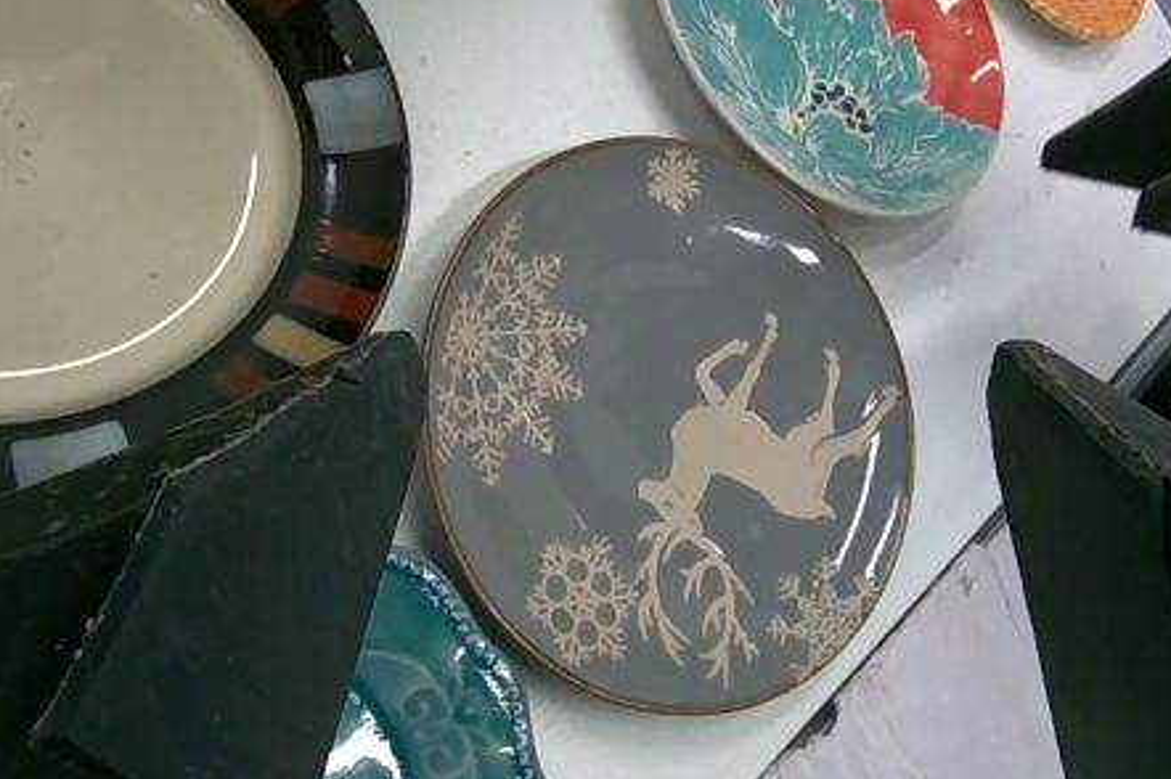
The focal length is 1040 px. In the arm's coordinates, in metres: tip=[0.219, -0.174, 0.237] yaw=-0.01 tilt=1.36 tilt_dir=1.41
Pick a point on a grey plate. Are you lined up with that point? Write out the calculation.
Grey plate: at (671, 406)
Going straight down, the gripper lands at: (305, 541)
Offset right in the image ≈ 0.125 m
Offset up in the image ≈ 0.062 m
Image right, in the arm's axes = (cos(yaw), sin(yaw)) = (cos(-0.01), sin(-0.01)) = (1.000, -0.010)
Image up, in the arm's axes = (-sin(yaw), cos(yaw)) = (0.010, 1.000)
Move = offset right × image right + offset up × image up = 0.125 × (1.000, -0.010) + 0.062 × (0.010, 1.000) = (0.126, 0.061) m
Goal = tip + move = (0.219, -0.174) + (0.126, 0.061) = (0.345, -0.113) m
Distance to move = √(0.126² + 0.061²) = 0.140 m
Lined up (within 0.02 m)? 0.140 ≥ 0.02, so no
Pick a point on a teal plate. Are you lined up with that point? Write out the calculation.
Teal plate: at (430, 777)
Going straight down, the gripper lands at: (305, 541)
Offset right in the image ≈ 0.046 m
Offset up in the image ≈ -0.064 m
Image right, in the arm's axes = (cos(yaw), sin(yaw)) = (cos(-0.01), sin(-0.01)) = (1.000, -0.010)
Image up, in the arm's axes = (-sin(yaw), cos(yaw)) = (0.010, 1.000)
Move = offset right × image right + offset up × image up = 0.046 × (1.000, -0.010) + (-0.064) × (0.010, 1.000) = (0.045, -0.064) m
Goal = tip + move = (0.219, -0.174) + (0.045, -0.064) = (0.264, -0.238) m
Distance to move = √(0.045² + (-0.064)²) = 0.078 m
Lined up (within 0.02 m)? 0.078 ≥ 0.02, so no
